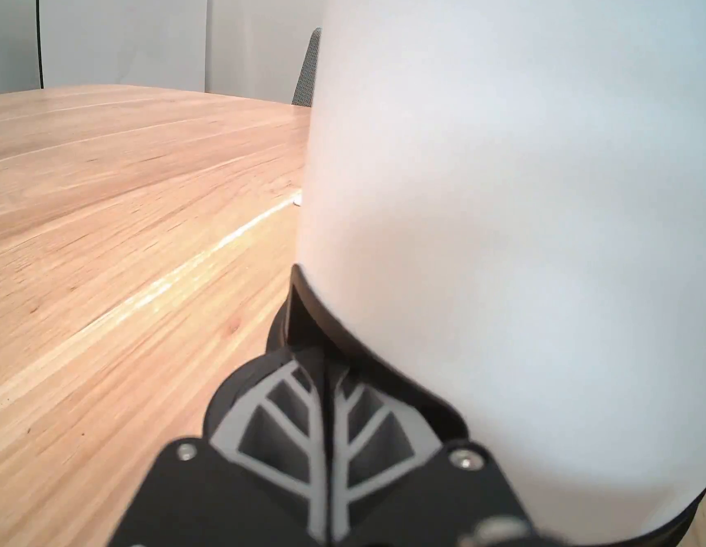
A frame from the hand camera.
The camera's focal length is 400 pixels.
1. For this image, determine the depth of the point at [59, 123]. (Unit: centimetres) Round it. Tell me briefly.
The camera is 45 cm from the point at [59, 123].
2. depth from camera for the point at [79, 44]
(Unit: centimetres) Round it. Tell me briefly.
It's about 164 cm away.
3. How far does the camera sit from the point at [177, 254] (centimetres)? Round it. Tell me briefly.
The depth is 21 cm.
4. which is deeper the point at [212, 495] or the point at [253, 2]
Tell me briefly.
It would be the point at [253, 2].
5. the point at [97, 437] or the point at [319, 10] nearer to camera
Tell me briefly.
That would be the point at [97, 437].
6. Next, the distance between the point at [253, 2] and the point at [79, 44]. (Unit: centimetres) Round it. Tell me briefly.
Straight line: 126 cm.
